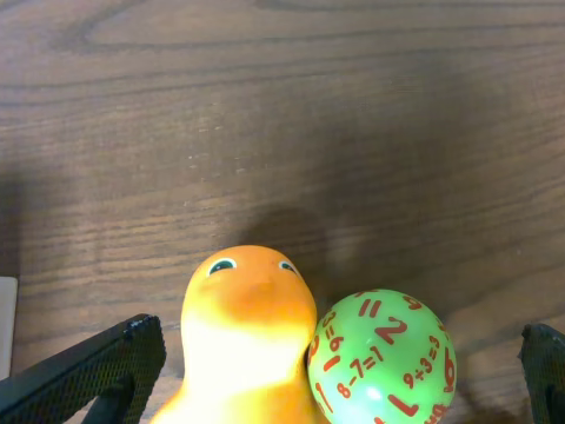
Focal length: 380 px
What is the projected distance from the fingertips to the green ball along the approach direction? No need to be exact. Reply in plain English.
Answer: Approx. 3 centimetres.
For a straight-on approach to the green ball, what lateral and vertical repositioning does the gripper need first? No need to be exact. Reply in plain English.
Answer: Adjust 2 centimetres right and 4 centimetres down.
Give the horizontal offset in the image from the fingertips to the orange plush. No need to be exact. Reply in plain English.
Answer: 4 centimetres left, roughly.
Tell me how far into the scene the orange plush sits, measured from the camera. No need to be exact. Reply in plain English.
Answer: 15 centimetres, roughly.
